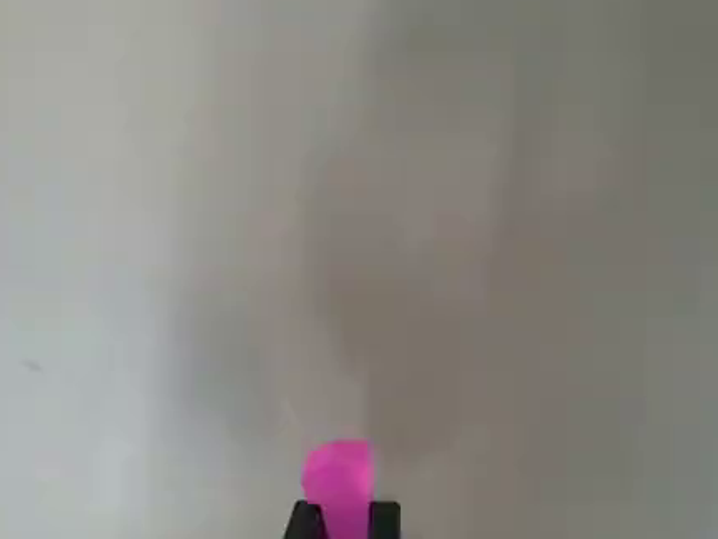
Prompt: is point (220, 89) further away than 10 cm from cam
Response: yes

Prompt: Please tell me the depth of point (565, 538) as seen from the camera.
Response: ~19.0 cm

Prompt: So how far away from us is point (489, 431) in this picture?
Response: ~18.8 cm

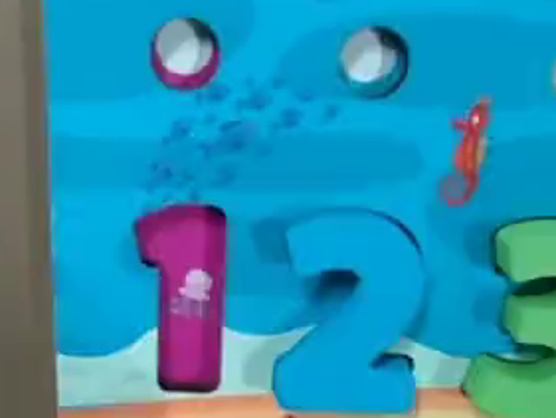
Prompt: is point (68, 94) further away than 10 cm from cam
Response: yes

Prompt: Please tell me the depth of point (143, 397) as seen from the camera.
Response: ~15.0 cm

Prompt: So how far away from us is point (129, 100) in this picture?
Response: ~13.7 cm

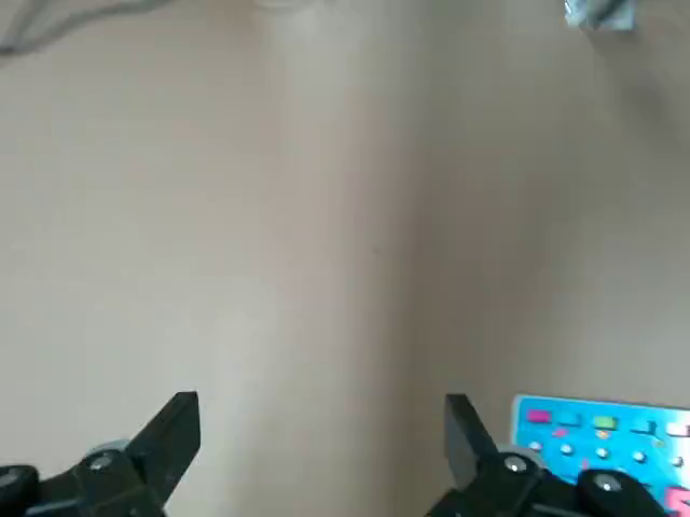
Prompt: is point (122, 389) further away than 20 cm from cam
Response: yes

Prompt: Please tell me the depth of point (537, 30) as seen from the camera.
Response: ~46.3 cm

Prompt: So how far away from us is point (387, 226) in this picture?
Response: ~46.9 cm

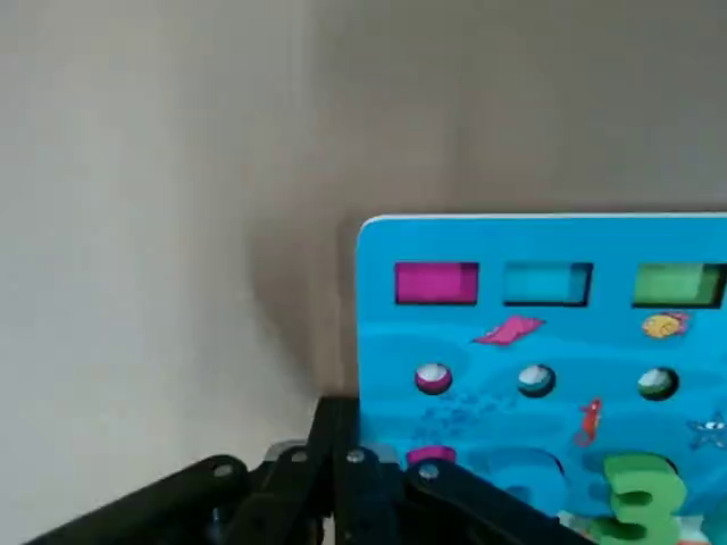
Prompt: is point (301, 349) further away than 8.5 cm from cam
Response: yes

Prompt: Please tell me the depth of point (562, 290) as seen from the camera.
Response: ~12.7 cm

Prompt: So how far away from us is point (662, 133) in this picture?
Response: ~11.9 cm

